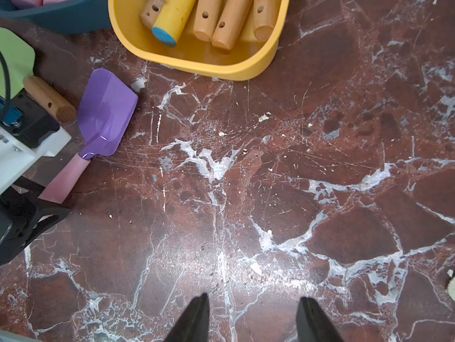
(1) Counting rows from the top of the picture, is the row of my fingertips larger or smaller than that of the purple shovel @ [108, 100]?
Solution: larger
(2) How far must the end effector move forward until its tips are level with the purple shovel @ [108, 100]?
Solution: approximately 220 mm
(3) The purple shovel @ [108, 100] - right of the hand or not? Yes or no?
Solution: no
